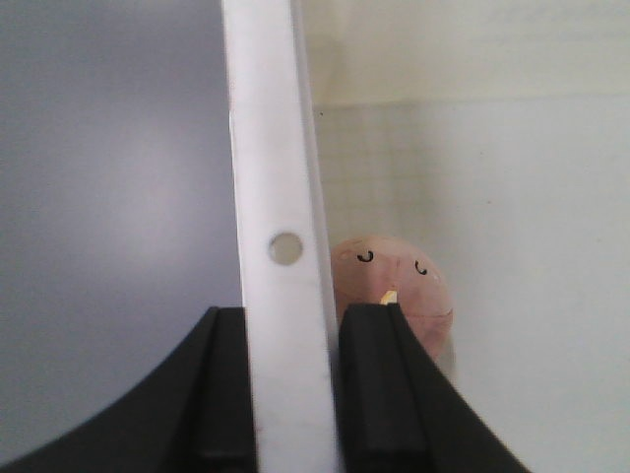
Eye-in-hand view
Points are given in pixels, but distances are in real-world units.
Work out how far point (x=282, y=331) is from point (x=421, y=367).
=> 0.027 m
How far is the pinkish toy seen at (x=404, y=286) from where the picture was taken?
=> 0.262 m
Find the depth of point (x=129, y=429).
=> 0.069 m
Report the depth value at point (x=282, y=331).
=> 0.093 m
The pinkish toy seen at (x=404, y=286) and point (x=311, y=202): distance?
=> 0.173 m
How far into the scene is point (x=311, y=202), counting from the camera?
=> 0.102 m
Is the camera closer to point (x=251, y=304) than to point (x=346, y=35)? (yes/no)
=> yes
